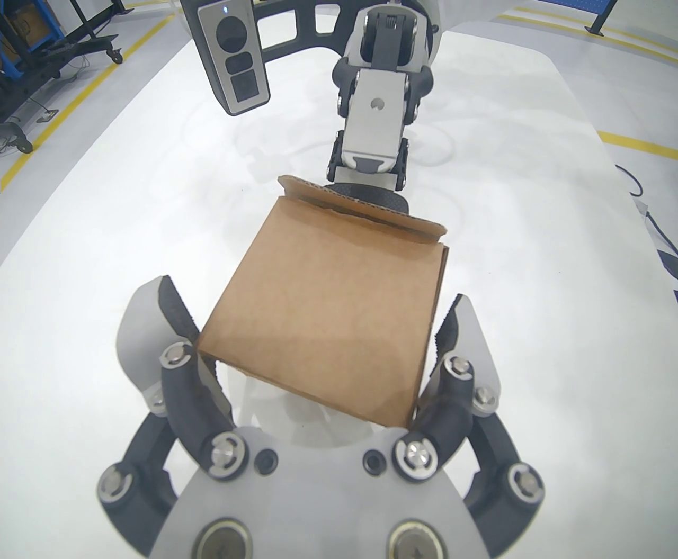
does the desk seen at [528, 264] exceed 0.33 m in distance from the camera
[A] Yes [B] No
[B]

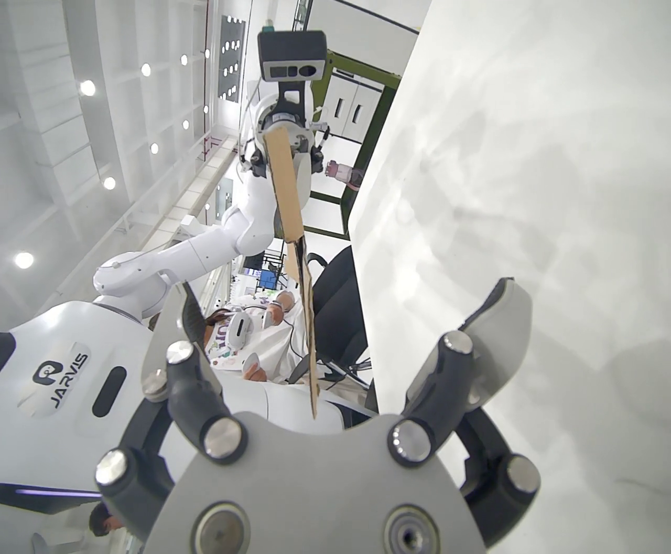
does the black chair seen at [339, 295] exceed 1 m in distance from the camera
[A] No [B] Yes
[A]

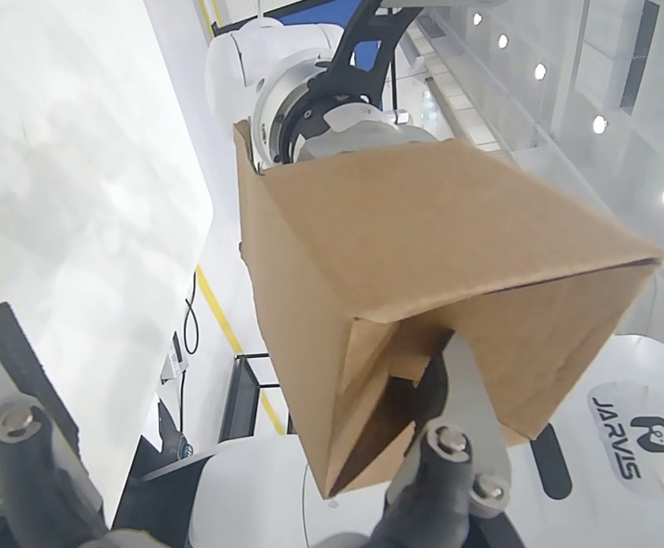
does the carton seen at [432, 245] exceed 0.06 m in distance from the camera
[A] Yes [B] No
[A]

